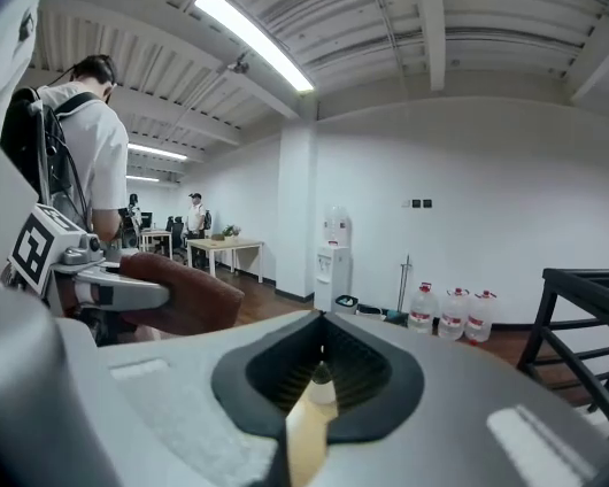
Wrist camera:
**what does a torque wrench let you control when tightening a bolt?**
how much torque is applied

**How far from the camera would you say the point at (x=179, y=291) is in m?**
0.15

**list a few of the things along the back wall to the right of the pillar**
water dispenser, bin, big clear bottles

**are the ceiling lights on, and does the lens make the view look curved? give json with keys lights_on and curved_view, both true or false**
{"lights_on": true, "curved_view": true}

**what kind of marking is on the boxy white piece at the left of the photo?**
black and white square tag pattern

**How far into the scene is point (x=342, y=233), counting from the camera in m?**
1.83

